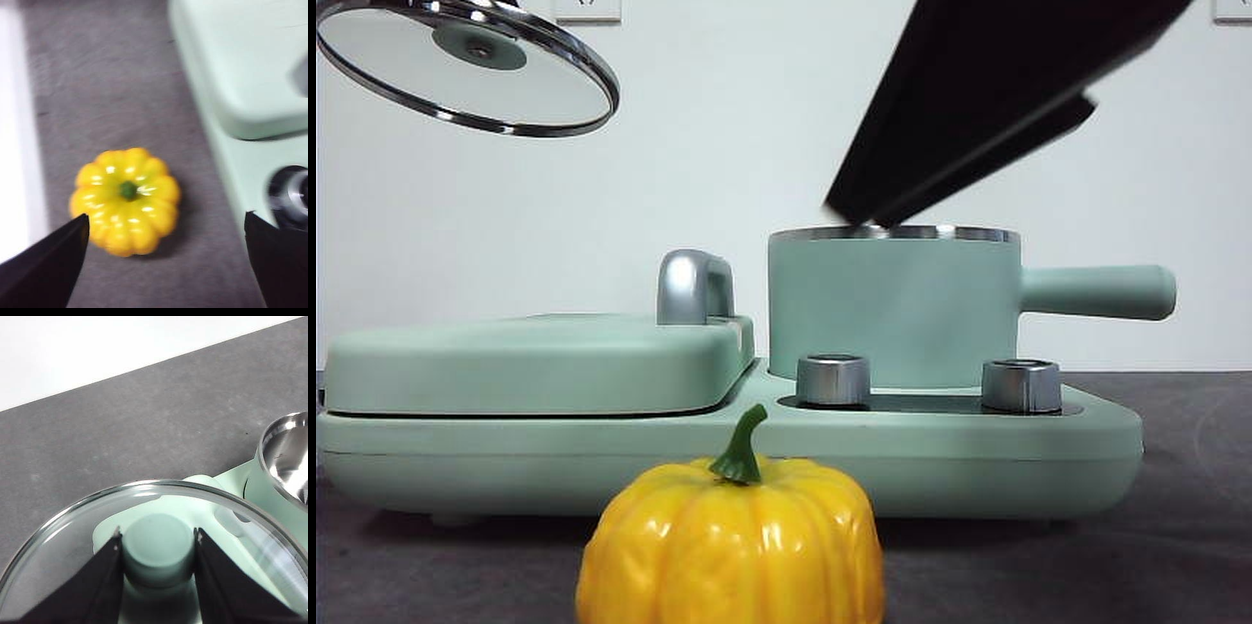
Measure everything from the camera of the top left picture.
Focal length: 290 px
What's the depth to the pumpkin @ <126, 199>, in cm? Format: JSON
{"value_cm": 20.7}
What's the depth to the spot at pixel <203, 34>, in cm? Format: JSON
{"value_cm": 21.7}
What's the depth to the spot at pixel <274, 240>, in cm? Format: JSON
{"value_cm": 9.2}
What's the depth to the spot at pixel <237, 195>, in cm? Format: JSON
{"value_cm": 20.4}
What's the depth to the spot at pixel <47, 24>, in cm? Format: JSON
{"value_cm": 31.9}
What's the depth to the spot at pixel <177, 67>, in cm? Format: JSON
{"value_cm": 30.6}
